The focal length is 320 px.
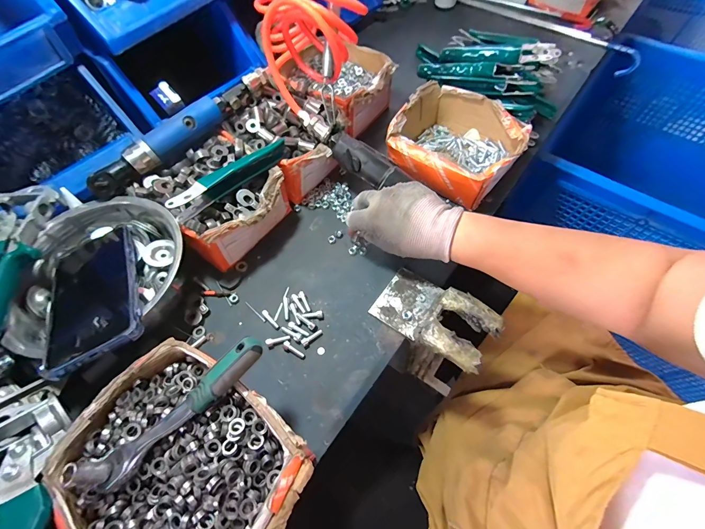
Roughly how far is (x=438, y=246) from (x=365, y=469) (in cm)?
30.4

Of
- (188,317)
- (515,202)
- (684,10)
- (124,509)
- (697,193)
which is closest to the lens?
(124,509)

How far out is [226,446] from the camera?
251mm

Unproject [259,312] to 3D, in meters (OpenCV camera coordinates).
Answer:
(-0.110, 0.057, 0.377)

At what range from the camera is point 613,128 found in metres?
0.951

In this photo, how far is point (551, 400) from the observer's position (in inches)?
14.68

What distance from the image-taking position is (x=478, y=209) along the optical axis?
1.511 feet

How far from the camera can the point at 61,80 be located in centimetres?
44.9

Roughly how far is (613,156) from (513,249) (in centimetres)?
99.2

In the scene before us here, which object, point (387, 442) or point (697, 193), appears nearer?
point (387, 442)

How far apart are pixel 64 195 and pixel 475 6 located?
2.956ft

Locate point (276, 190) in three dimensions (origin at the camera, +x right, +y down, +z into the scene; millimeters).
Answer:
(-91, -89, 383)

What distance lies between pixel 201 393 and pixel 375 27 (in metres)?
0.797

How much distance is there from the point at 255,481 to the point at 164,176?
1.156 ft

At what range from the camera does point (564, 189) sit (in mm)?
639

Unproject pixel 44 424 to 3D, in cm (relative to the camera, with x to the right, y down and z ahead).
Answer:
(-25.6, 13.3, 26.5)

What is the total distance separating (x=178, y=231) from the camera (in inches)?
13.81

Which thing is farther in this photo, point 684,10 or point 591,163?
point 684,10

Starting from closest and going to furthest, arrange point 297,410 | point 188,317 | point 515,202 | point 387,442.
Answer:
point 297,410 → point 188,317 → point 387,442 → point 515,202

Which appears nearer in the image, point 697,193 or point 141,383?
point 141,383

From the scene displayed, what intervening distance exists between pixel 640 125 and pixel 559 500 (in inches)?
44.34

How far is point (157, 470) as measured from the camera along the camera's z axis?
246mm

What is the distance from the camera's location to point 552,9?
71.7cm
